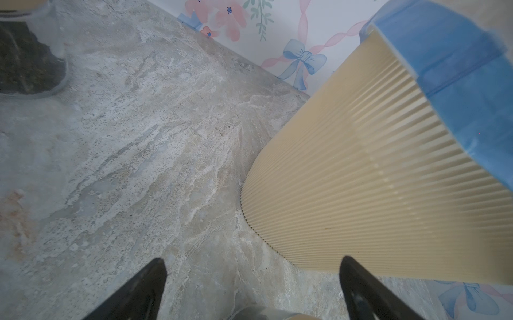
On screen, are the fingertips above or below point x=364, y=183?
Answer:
below
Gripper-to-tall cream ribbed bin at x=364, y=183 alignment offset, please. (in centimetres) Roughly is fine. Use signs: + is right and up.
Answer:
9, 1
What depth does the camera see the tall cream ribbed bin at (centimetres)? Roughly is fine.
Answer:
14
